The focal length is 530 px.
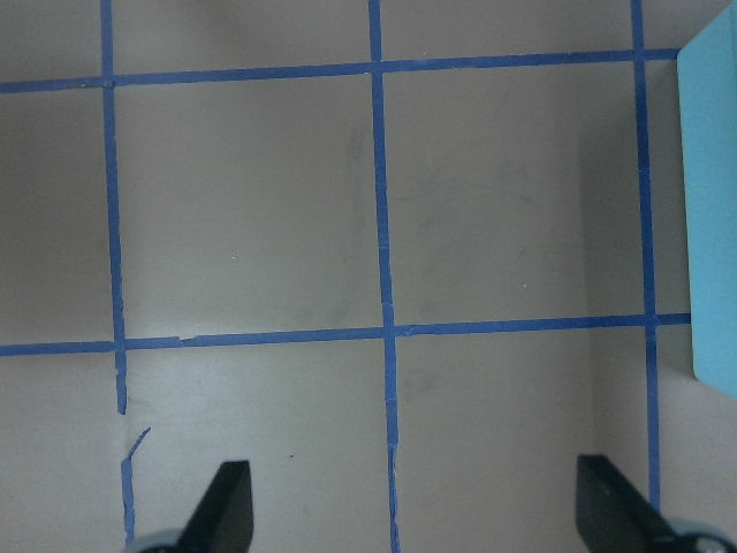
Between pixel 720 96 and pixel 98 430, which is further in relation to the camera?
pixel 98 430

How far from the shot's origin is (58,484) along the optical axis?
0.493 metres

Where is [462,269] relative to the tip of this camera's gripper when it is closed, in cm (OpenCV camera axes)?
(6.9, -6.3, 32.8)

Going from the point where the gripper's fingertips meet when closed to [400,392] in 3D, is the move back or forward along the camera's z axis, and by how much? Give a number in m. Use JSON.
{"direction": "forward", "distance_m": 0.331}

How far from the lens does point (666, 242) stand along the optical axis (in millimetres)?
486

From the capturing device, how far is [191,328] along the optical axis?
1.604 ft

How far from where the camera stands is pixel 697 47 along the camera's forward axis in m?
0.450

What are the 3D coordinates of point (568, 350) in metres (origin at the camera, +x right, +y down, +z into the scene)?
(0.177, 0.072, 0.489)

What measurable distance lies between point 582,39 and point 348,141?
9.09 inches

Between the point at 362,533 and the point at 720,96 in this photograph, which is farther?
the point at 362,533

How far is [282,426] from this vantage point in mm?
491

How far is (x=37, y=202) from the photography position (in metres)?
0.485

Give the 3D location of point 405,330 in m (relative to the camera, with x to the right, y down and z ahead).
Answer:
(0.028, 0.053, 0.489)

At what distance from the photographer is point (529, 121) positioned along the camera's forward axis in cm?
48.3

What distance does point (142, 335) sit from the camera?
0.489 meters

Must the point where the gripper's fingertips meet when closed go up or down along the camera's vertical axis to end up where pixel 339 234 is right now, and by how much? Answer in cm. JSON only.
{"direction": "up", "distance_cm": 9.5}

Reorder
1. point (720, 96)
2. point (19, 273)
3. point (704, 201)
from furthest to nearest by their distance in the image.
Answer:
point (19, 273) > point (704, 201) > point (720, 96)

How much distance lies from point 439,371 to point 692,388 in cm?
23.5

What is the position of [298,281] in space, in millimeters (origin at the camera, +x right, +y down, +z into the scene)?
(-70, 8, 488)

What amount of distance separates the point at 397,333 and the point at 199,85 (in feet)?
0.947

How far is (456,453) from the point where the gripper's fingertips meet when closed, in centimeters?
35.5

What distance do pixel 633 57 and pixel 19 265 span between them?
1.946 ft

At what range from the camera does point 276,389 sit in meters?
0.491

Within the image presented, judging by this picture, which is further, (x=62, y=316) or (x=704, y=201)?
(x=62, y=316)

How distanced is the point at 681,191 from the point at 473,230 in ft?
0.632

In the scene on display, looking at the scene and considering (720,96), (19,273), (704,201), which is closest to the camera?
(720,96)

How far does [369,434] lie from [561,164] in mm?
304
